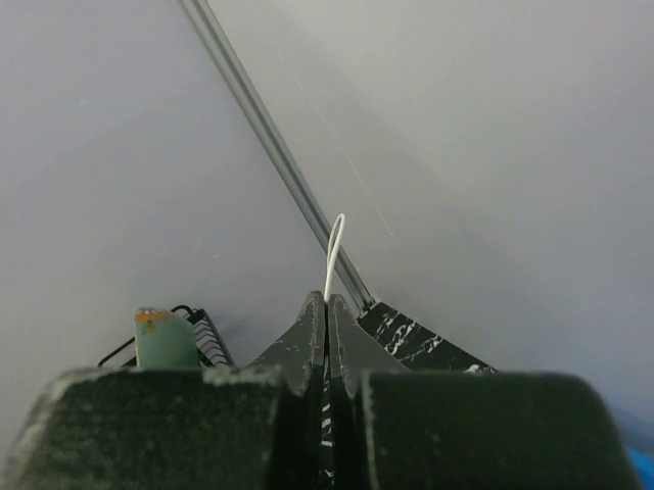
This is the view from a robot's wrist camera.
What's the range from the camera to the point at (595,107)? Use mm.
About 239 mm.
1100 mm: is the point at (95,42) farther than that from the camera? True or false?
False.
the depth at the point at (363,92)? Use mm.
Somewhere near 414 mm.
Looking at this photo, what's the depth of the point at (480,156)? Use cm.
That's 34.1 cm.
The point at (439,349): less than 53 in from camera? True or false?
True.
